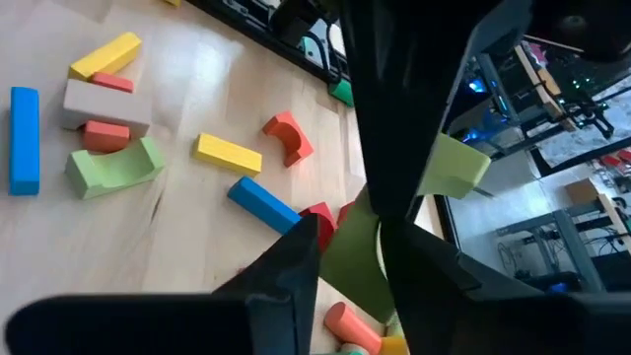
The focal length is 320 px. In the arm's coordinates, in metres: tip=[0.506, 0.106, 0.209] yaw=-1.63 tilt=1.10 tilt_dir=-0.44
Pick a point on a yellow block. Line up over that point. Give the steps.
Yellow block: pixel (218, 152)
Spot straight below the gripper: (344, 231)
Error right in the image ≈ 0.004 m
Error up in the image ≈ 0.163 m
Image right, in the arm's axes = (cos(yaw), sin(yaw)) = (cos(-1.63), sin(-1.63)) = (-0.059, -0.998)
Image up, in the arm's axes = (-sin(yaw), cos(yaw)) = (0.998, -0.059)
Move = error right × image right + error up × image up = 0.004 × (-0.059, -0.998) + 0.163 × (0.998, -0.059) = (0.162, -0.014) m
New position = tip + move = (0.506, 0.106) + (0.162, -0.014) = (0.668, 0.092) m
Length of the move = √(0.162² + (-0.014)²) = 0.163 m
Lined up before the move (within 0.02 m)? 0.163 ≥ 0.02, so no
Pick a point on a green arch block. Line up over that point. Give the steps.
Green arch block: pixel (102, 174)
Spot straight below the gripper: (344, 231)
Error right in the image ≈ -0.081 m
Error up in the image ≈ 0.097 m
Image right, in the arm's axes = (cos(yaw), sin(yaw)) = (cos(-1.63), sin(-1.63)) = (-0.059, -0.998)
Image up, in the arm's axes = (-sin(yaw), cos(yaw)) = (0.998, -0.059)
Move = error right × image right + error up × image up = -0.081 × (-0.059, -0.998) + 0.097 × (0.998, -0.059) = (0.102, 0.075) m
New position = tip + move = (0.506, 0.106) + (0.102, 0.075) = (0.608, 0.181) m
Length of the move = √(0.102² + 0.075²) = 0.127 m
Lined up before the move (within 0.02 m)? 0.127 ≥ 0.02, so no
